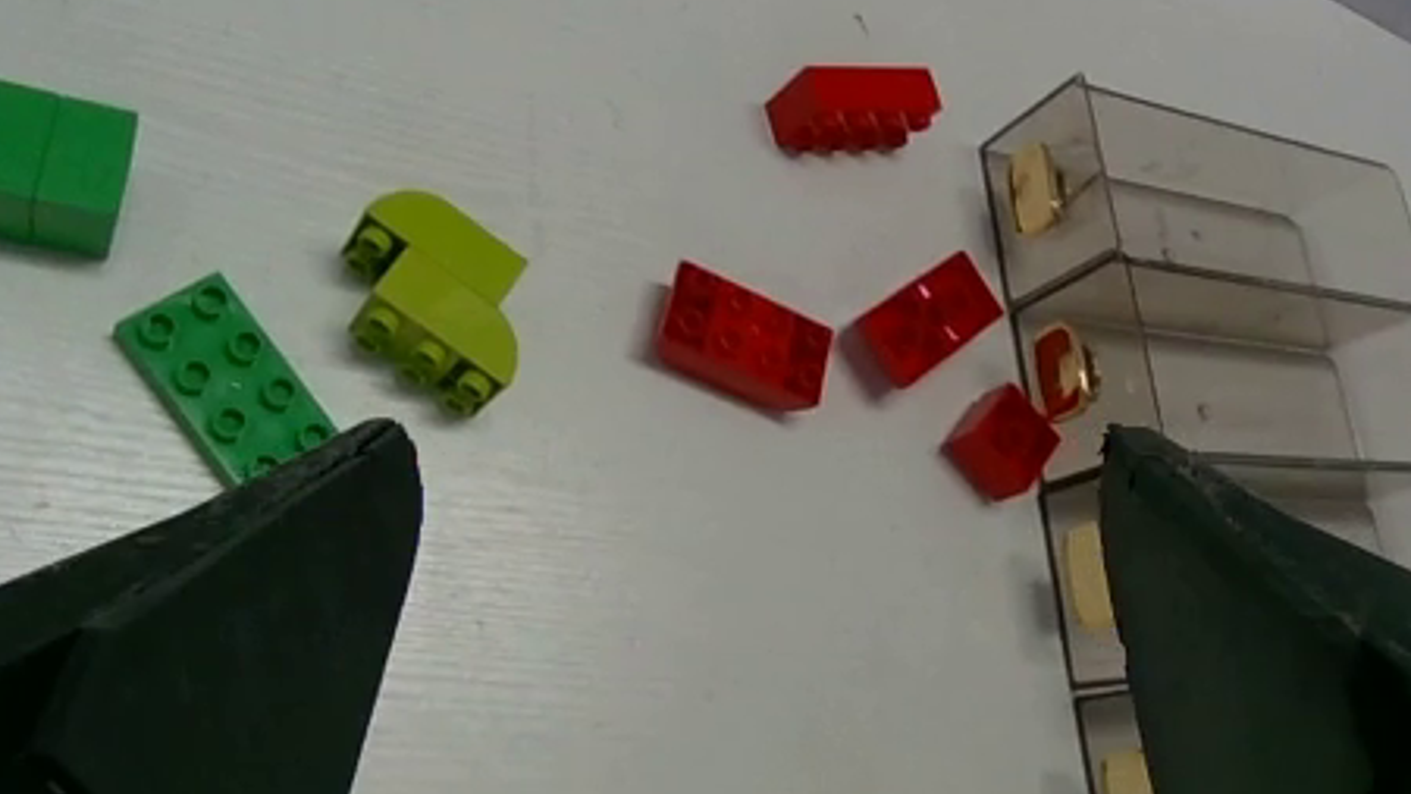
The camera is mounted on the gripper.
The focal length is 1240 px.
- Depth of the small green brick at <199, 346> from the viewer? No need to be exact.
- about 34 centimetres
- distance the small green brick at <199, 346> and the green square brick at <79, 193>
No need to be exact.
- about 5 centimetres
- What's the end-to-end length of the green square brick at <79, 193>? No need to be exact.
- about 4 centimetres
